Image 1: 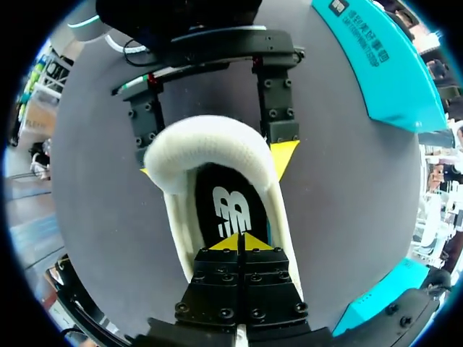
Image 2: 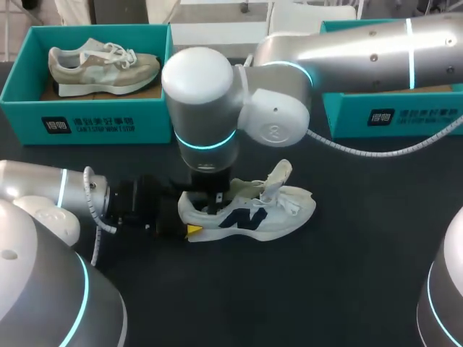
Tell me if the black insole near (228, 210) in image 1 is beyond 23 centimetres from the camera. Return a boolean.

False

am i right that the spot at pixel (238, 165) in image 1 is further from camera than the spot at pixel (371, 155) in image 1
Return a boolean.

False

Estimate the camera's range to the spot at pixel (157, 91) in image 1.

8.3 centimetres.

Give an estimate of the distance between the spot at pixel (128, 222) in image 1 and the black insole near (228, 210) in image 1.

13.9 centimetres.

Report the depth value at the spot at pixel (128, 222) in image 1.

14.6 centimetres.

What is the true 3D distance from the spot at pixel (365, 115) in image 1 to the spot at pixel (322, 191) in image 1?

15.8 centimetres.

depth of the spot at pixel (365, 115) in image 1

17.3 centimetres.

